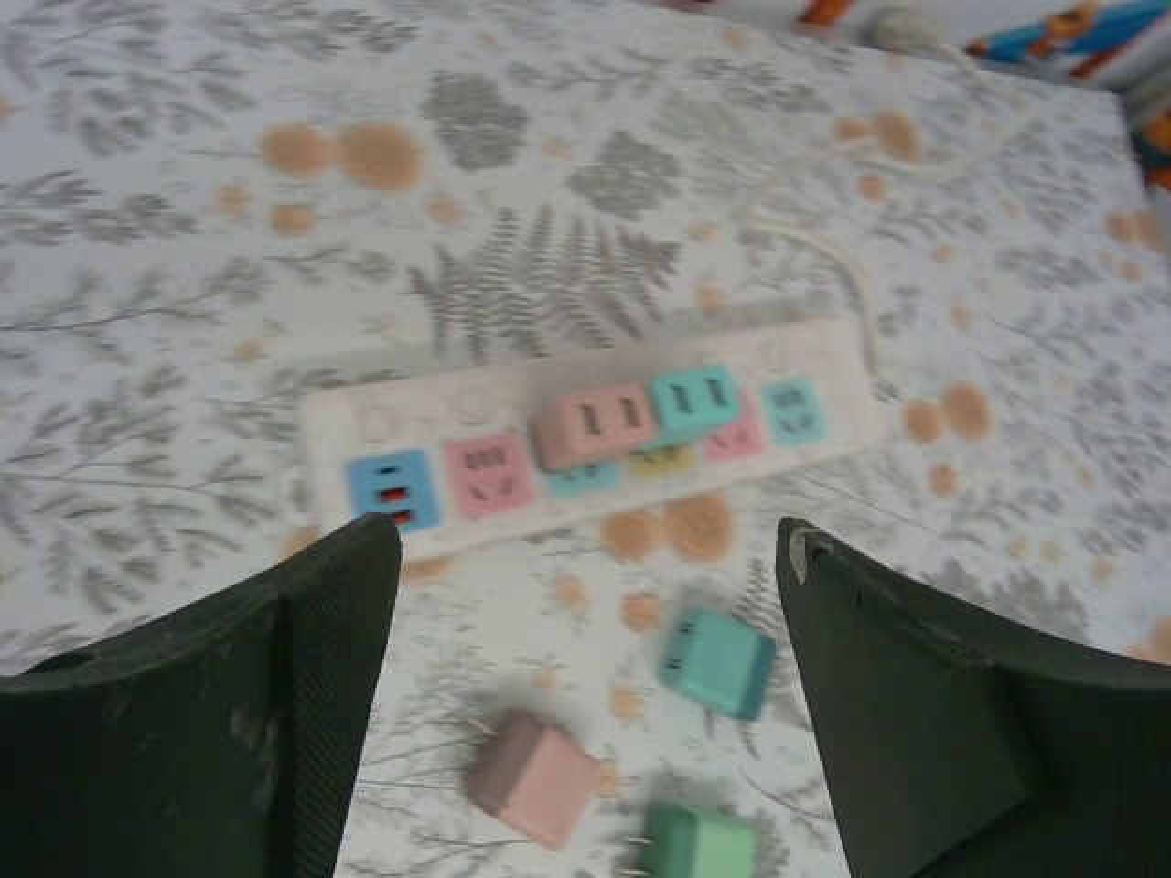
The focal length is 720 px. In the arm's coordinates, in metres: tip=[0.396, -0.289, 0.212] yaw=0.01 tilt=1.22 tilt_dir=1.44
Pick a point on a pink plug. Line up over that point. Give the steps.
Pink plug: pixel (595, 425)
Going straight down, the gripper lands at: (431, 610)
Offset right in the picture ~ 0.048 m
Offset up in the picture ~ 0.068 m
Picture right, in the arm's axes = (cos(yaw), sin(yaw)) = (cos(0.01), sin(0.01)) = (1.000, 0.010)
Picture up, in the arm's axes = (-sin(yaw), cos(yaw)) = (-0.010, 1.000)
Move = offset right * picture right + offset up * picture up = 0.048 * (1.000, 0.010) + 0.068 * (-0.010, 1.000) = (0.047, 0.068) m
Goal = tip + move = (0.396, -0.289) + (0.047, 0.068) = (0.443, -0.221) m
Length of the move = sqrt(0.047**2 + 0.068**2) = 0.083 m
Lined up before the move (within 0.02 m)? 0.083 >= 0.02, so no
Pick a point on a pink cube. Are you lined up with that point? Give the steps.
Pink cube: pixel (535, 778)
Going straight down, the gripper lands at: (431, 610)
Offset right in the picture ~ 0.044 m
Offset up in the picture ~ -0.068 m
Picture right, in the arm's axes = (cos(yaw), sin(yaw)) = (cos(0.01), sin(0.01)) = (1.000, 0.010)
Picture up, in the arm's axes = (-sin(yaw), cos(yaw)) = (-0.010, 1.000)
Move = offset right * picture right + offset up * picture up = 0.044 * (1.000, 0.010) + (-0.068) * (-0.010, 1.000) = (0.045, -0.068) m
Goal = tip + move = (0.396, -0.289) + (0.045, -0.068) = (0.441, -0.357) m
Length of the move = sqrt(0.045**2 + (-0.068)**2) = 0.082 m
Lined up (within 0.02 m)? 0.082 >= 0.02, so no
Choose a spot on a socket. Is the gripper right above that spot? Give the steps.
Socket: pixel (418, 416)
Going straight down, the gripper lands at: (431, 610)
Offset right in the picture ~ -0.017 m
Offset up in the picture ~ 0.078 m
Picture right, in the arm's axes = (cos(yaw), sin(yaw)) = (cos(0.01), sin(0.01)) = (1.000, 0.010)
Picture up, in the arm's axes = (-sin(yaw), cos(yaw)) = (-0.010, 1.000)
Move = offset right * picture right + offset up * picture up = -0.017 * (1.000, 0.010) + 0.078 * (-0.010, 1.000) = (-0.018, 0.078) m
Goal = tip + move = (0.396, -0.289) + (-0.018, 0.078) = (0.378, -0.211) m
Length of the move = sqrt((-0.018)**2 + 0.078**2) = 0.080 m
Lined up (within 0.02 m)? 0.080 >= 0.02, so no
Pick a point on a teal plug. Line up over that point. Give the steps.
Teal plug: pixel (696, 399)
Going straight down, the gripper lands at: (431, 610)
Offset right in the picture ~ 0.094 m
Offset up in the picture ~ 0.084 m
Picture right, in the arm's axes = (cos(yaw), sin(yaw)) = (cos(0.01), sin(0.01)) = (1.000, 0.010)
Picture up, in the arm's axes = (-sin(yaw), cos(yaw)) = (-0.010, 1.000)
Move = offset right * picture right + offset up * picture up = 0.094 * (1.000, 0.010) + 0.084 * (-0.010, 1.000) = (0.093, 0.085) m
Goal = tip + move = (0.396, -0.289) + (0.093, 0.085) = (0.489, -0.204) m
Length of the move = sqrt(0.093**2 + 0.085**2) = 0.126 m
Lined up before the move (within 0.02 m)? 0.126 >= 0.02, so no
